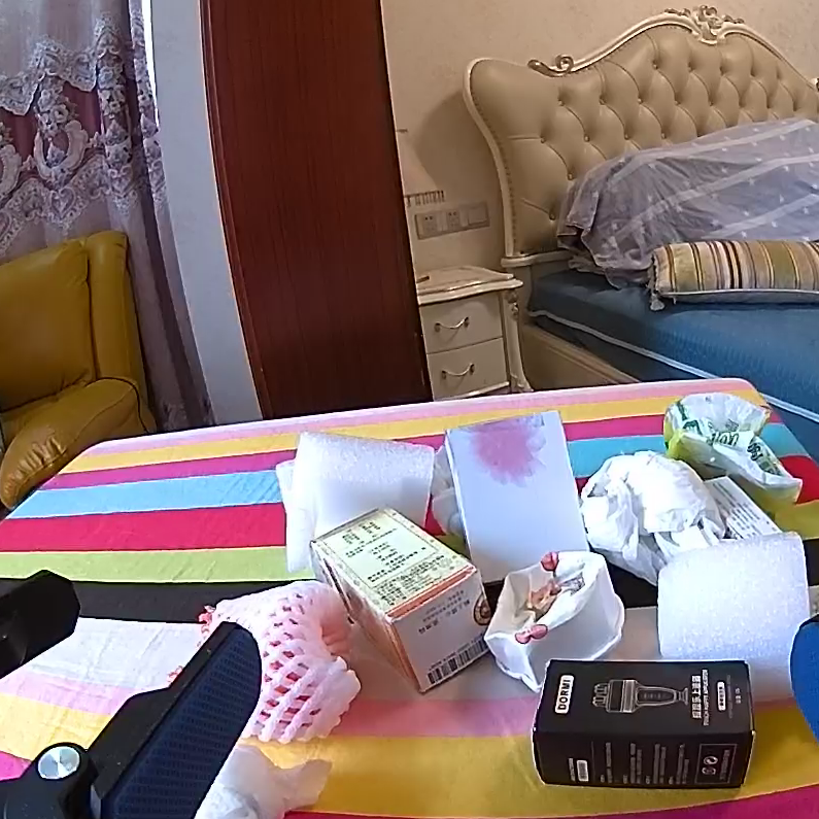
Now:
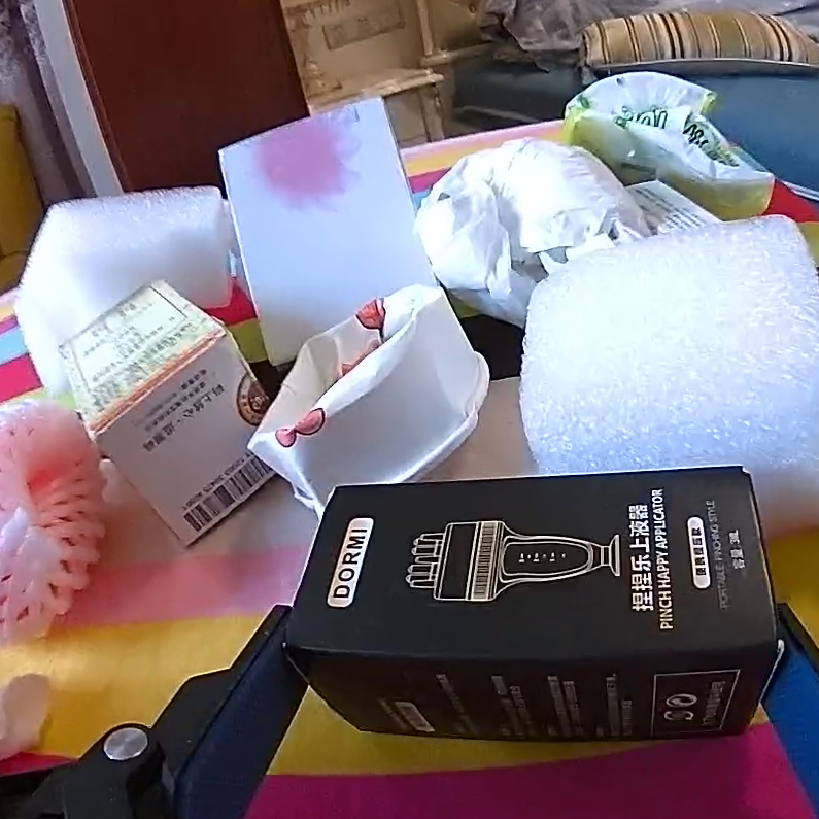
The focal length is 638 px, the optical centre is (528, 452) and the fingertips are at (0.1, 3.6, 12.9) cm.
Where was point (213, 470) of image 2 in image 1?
[451, 648]
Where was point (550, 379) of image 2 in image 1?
[672, 618]
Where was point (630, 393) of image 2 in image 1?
[711, 629]
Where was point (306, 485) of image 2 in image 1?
[524, 665]
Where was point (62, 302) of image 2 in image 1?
[312, 507]
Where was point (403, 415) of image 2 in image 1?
[586, 630]
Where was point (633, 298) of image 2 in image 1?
[714, 578]
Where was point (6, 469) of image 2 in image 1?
[313, 628]
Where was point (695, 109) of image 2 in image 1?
[757, 431]
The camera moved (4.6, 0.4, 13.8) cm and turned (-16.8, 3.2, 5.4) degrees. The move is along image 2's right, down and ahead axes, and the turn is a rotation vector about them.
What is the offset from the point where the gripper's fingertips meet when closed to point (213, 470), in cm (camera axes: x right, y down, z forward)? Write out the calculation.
Same point in image 1: (451, 648)
Lens distortion: too large to triangulate
Depth ≈ 17.6 cm
Right of the camera ≈ -9.5 cm
Down from the camera ≈ 0.5 cm
Offset = (right, down, depth) - fingertips = (-9.5, 0.5, 17.6) - (0.1, 3.6, 12.9) = (-9.6, -3.1, 4.7) cm
Between the fingers? no
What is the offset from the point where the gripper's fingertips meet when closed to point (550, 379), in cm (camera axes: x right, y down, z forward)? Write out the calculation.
Same point in image 1: (672, 618)
Lens distortion: too large to triangulate
Depth ≈ 13.5 cm
Right of the camera = (x - centre x) × depth / focal length = (550 - 528) × 13.5 / 638 = 0.5 cm
Down from the camera = (y - centre y) × depth / focal length = (379 - 452) × 13.5 / 638 = -1.5 cm
Offset = (right, down, depth) - fingertips = (0.5, -1.5, 13.5) - (0.1, 3.6, 12.9) = (0.4, -5.1, 0.6) cm
Between the fingers? no
